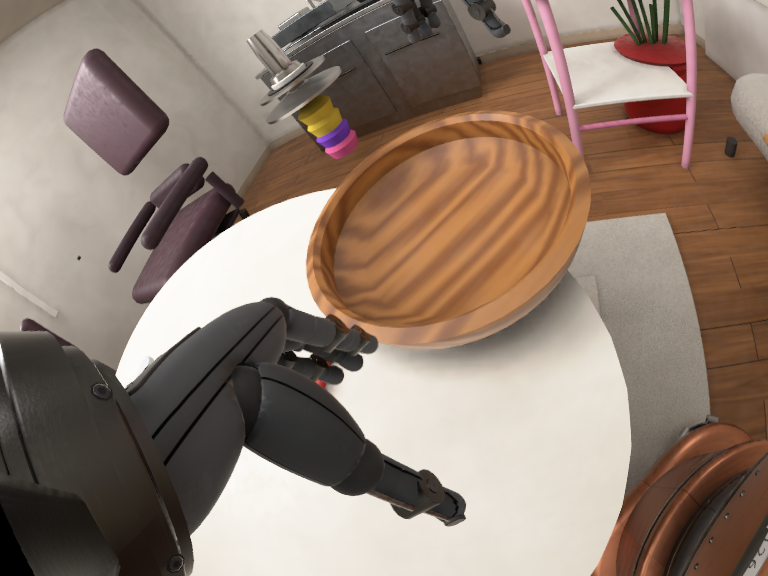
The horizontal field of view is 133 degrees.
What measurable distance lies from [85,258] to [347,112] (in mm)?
2303

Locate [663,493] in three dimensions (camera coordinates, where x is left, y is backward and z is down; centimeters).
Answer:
(-48.1, -34.5, 35.3)

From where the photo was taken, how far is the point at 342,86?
2.058 meters

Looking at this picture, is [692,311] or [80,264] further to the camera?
[80,264]

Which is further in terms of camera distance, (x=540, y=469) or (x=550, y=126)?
(x=550, y=126)

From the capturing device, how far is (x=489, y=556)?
22.7 cm

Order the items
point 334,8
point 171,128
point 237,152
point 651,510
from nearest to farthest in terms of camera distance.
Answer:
1. point 651,510
2. point 334,8
3. point 171,128
4. point 237,152

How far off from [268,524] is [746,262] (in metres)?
1.536

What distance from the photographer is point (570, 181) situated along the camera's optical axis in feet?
0.985

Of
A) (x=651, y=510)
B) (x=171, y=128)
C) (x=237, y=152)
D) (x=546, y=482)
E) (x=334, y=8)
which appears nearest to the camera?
(x=546, y=482)

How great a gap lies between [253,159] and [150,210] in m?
1.787

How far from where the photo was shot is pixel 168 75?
2300 mm

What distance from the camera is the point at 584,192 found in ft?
0.916

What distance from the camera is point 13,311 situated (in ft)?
4.017

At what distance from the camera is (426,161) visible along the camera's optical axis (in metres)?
0.517

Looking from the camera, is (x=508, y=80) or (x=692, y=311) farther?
(x=508, y=80)

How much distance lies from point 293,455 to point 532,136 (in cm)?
44.9

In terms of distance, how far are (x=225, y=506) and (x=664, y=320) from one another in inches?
48.00

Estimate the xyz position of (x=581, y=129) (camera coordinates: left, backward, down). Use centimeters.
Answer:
(-76.5, -102.5, -61.4)

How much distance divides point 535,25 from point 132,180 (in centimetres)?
301.0

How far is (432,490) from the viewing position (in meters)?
0.095

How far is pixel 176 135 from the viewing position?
246.1 cm

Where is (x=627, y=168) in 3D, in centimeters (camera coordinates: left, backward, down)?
(-107.4, -112.1, -52.7)
